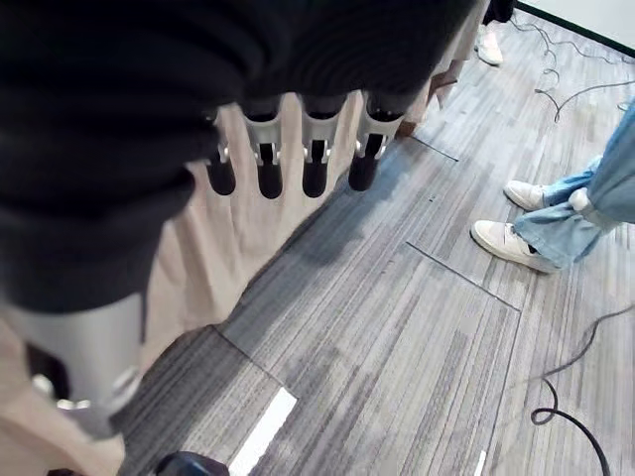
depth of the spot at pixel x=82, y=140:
50 millimetres
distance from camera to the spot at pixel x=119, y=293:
69 millimetres
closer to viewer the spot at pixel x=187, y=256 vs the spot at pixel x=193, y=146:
the spot at pixel x=193, y=146
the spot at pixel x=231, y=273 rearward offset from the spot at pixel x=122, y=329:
367 millimetres
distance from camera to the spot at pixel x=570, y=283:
768 millimetres
